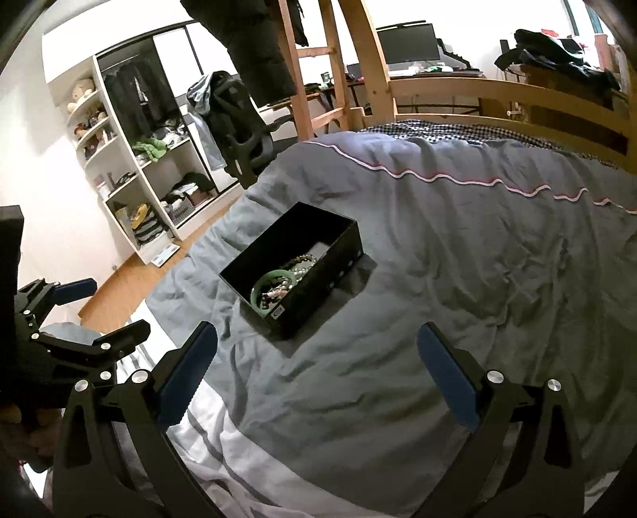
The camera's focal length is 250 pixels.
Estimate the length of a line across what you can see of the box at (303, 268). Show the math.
Actual span ≈ 13.6 cm
Edges: (266, 228), (329, 296)
Apparent span = sqrt((329 - 266)^2 + (296 - 228)^2) = 93 px
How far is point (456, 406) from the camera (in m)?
0.065
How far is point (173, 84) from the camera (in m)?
1.483
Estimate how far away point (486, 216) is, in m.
0.312
